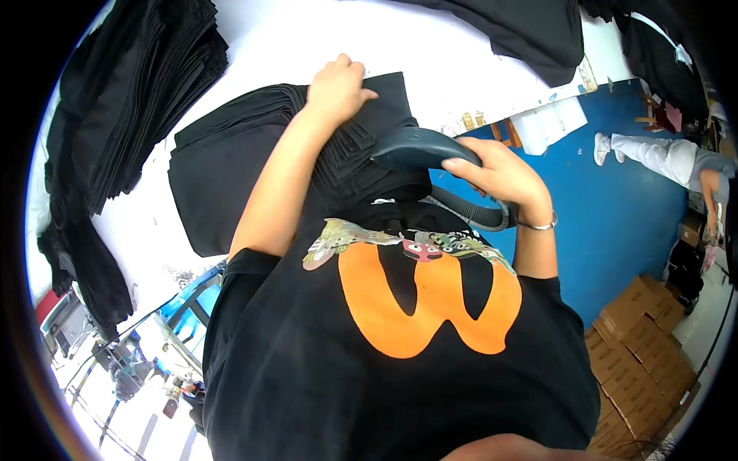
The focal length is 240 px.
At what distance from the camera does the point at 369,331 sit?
150 mm

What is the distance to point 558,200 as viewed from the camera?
4.395 feet

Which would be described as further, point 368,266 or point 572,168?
point 572,168

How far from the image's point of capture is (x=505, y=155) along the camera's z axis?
0.257 metres

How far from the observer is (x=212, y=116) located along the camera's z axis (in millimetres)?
326

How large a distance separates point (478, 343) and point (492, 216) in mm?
315

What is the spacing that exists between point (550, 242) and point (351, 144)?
1.029 ft

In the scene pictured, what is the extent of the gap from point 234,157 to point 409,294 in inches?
14.90

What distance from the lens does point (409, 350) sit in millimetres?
147

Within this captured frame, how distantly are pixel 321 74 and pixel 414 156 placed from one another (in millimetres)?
197

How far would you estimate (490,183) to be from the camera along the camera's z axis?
0.854ft

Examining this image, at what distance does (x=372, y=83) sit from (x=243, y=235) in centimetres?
31.2

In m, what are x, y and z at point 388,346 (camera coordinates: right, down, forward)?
(0.001, 0.079, 0.147)

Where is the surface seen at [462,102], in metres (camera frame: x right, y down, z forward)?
(0.141, -0.238, 0.372)

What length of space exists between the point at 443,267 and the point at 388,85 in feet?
1.063

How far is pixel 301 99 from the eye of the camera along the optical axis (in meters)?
0.303

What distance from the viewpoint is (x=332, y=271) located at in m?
0.172

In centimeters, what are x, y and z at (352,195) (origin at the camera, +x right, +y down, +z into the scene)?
(-5.1, -5.4, 35.1)

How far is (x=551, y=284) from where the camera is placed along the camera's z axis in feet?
0.917
